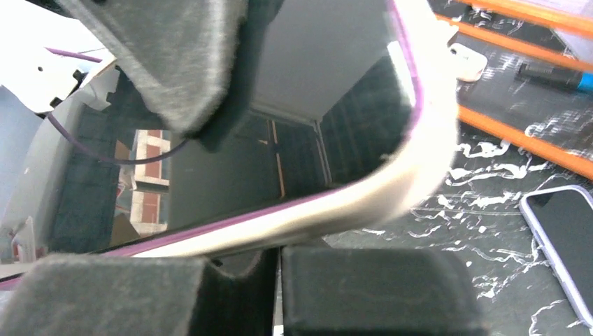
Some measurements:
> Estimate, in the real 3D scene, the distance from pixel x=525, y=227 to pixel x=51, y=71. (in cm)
60.8 centimetres
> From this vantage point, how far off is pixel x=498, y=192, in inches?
15.5 inches
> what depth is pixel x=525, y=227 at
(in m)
0.369 metres
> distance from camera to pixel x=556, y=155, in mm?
385 millimetres
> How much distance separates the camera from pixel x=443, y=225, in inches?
15.1 inches
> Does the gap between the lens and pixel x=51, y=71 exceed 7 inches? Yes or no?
Yes
